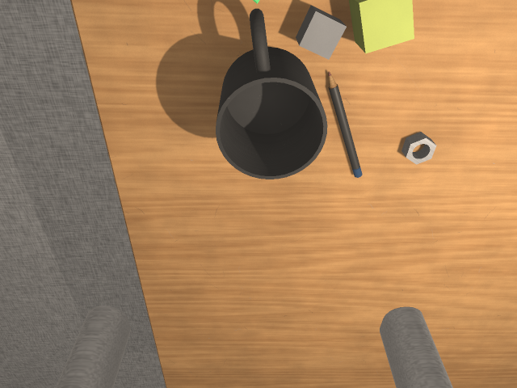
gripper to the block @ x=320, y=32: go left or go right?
right

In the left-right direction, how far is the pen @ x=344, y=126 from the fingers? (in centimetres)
right 8.2 cm

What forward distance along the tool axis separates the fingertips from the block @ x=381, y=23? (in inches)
8.7 in

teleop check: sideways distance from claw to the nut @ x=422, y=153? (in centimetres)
right 16.4 cm

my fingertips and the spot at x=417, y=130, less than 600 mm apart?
yes

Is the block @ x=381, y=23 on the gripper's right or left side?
right

